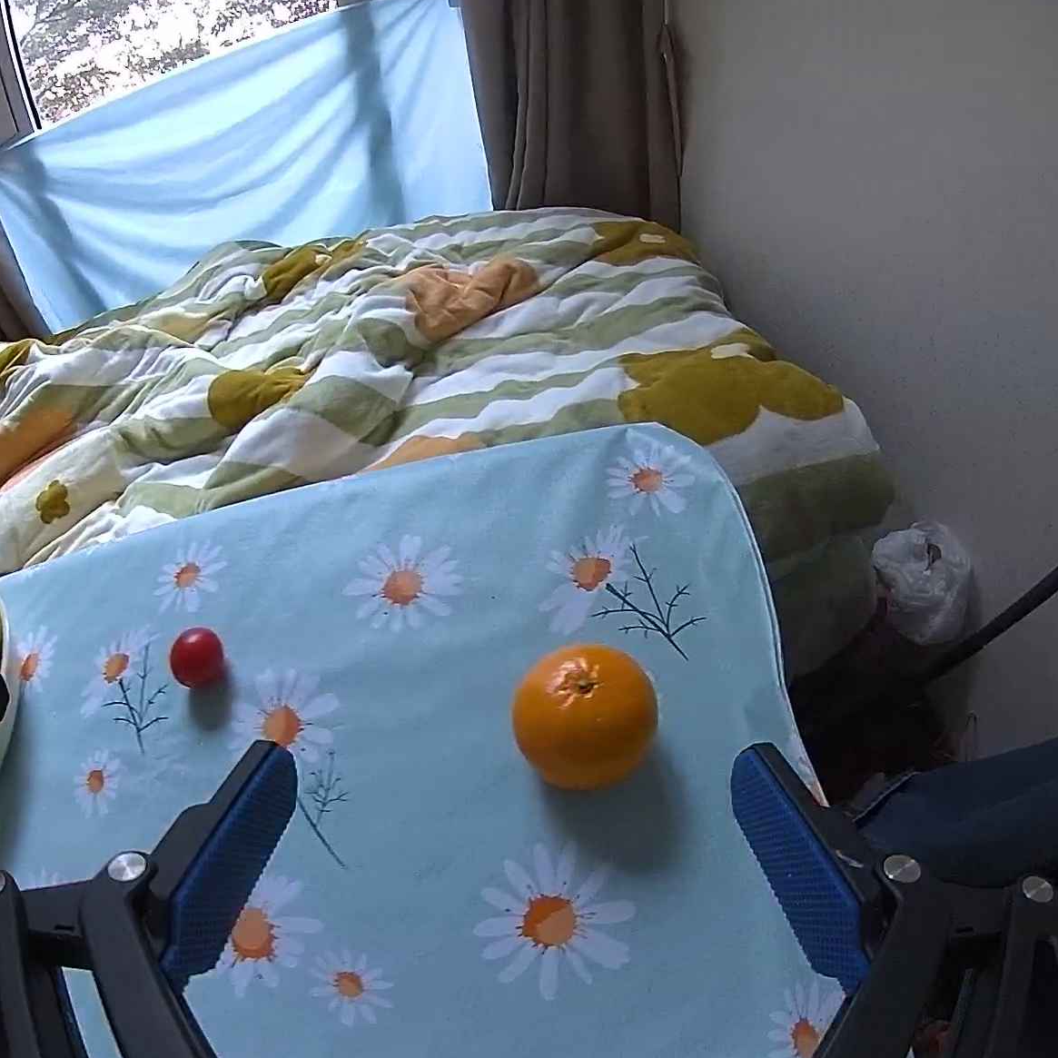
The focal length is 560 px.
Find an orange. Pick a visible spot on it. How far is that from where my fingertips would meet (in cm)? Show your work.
Where the fingertips would meet: pixel (513, 751), depth: about 12.9 cm
Orange: pixel (586, 715), depth: about 19.9 cm
Ahead = object depth - fingertip depth = 19.9 - 12.9 = 7.0 cm
Right of the fingertips: about 2.7 cm
Down from the fingertips: about 0.6 cm
Total distance = sqrt(ahead^2 + right^2 + down^2) = sqrt(7.0^2 + 2.7^2 + 0.6^2) = 7.5 cm
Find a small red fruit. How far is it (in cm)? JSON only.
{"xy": [199, 656], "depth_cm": 25.6}
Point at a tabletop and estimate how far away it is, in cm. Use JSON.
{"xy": [418, 886], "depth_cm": 21.2}
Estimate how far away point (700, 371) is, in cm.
50.2
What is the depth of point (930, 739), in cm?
61.6
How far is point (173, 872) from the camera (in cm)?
6.8
